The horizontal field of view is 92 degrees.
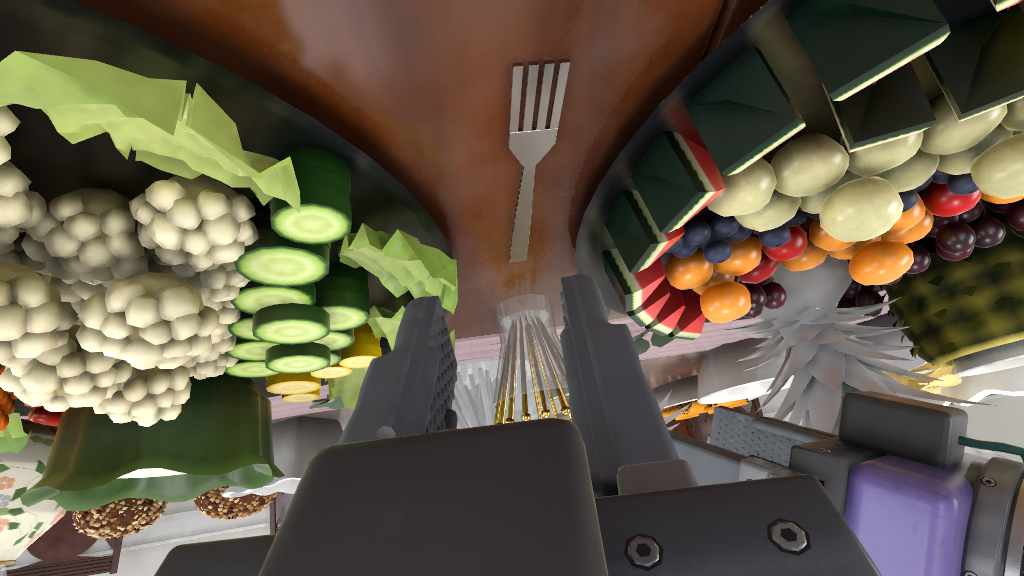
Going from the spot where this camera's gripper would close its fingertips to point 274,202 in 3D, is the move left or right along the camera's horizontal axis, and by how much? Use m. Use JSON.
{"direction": "left", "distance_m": 0.092}

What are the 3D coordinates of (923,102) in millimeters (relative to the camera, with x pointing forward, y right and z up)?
(195, 163, 73)

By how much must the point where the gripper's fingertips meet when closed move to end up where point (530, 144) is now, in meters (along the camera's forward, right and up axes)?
(0.067, 0.010, 0.077)

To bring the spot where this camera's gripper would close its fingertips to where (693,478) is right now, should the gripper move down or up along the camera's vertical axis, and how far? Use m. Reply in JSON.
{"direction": "down", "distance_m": 0.020}

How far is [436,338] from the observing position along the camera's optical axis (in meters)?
0.14

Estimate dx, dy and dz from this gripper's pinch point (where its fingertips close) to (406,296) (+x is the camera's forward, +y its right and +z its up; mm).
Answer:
(186, -72, 5)

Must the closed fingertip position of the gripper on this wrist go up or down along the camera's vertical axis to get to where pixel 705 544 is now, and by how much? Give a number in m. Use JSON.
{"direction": "down", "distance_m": 0.021}

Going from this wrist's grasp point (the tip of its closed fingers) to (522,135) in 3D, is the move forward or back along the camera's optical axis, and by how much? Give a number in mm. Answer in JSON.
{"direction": "forward", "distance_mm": 61}

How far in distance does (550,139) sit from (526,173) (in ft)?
0.08

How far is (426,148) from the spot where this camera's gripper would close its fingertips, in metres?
0.10

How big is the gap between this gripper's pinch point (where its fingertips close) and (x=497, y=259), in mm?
173

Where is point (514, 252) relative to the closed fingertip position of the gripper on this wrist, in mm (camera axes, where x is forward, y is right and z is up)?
(160, 3, 34)

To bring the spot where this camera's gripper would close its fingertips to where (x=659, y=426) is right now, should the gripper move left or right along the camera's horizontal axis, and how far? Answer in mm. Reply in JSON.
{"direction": "right", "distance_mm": 29}

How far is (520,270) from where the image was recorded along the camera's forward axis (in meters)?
0.35

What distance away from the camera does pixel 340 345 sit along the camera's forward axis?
1.098 ft

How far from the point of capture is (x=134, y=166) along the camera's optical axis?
19.4cm

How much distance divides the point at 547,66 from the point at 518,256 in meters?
0.15

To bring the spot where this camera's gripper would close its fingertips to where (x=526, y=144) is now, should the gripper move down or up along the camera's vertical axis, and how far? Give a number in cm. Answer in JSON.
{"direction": "up", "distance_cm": 7.6}

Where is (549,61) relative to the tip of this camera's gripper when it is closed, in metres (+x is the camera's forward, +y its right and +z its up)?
(0.028, 0.016, 0.097)
